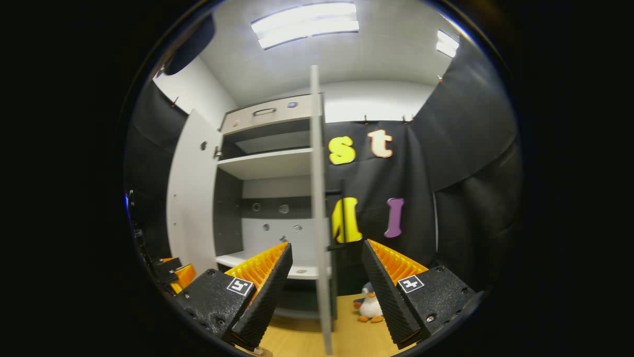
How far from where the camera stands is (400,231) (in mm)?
819

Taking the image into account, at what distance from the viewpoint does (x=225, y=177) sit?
716 millimetres

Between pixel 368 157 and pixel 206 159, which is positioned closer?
pixel 206 159

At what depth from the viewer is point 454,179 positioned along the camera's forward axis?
618 mm

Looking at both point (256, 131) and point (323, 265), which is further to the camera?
point (256, 131)

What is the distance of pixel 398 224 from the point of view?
830 mm

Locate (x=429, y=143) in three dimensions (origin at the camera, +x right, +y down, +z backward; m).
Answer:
(0.739, -0.282, -0.817)

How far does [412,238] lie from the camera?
792mm

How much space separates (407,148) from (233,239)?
126.0 cm

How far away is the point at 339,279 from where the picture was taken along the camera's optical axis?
0.74 m

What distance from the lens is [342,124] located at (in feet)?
3.31

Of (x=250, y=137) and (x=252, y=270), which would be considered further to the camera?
(x=250, y=137)

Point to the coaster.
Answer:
(260, 352)

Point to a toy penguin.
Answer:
(370, 307)

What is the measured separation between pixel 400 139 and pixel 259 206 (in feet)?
3.35

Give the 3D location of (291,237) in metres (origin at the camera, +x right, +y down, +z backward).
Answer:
(-0.129, 0.328, -0.726)

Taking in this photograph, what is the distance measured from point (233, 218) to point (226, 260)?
288 millimetres

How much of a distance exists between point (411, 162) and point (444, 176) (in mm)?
269

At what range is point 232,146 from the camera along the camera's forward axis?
0.79 meters
